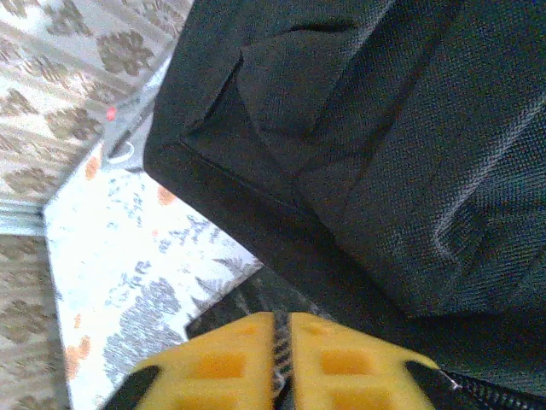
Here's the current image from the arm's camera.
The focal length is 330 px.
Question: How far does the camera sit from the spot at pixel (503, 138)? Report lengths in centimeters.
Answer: About 9.9 cm.

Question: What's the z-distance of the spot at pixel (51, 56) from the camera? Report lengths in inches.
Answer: About 15.7 in.

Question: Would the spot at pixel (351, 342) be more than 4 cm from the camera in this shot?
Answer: Yes.

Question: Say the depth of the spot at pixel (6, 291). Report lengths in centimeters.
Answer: About 50.9 cm.

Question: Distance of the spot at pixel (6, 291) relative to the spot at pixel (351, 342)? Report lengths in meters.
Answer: About 0.624 m.

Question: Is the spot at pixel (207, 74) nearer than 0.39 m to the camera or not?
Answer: Yes.

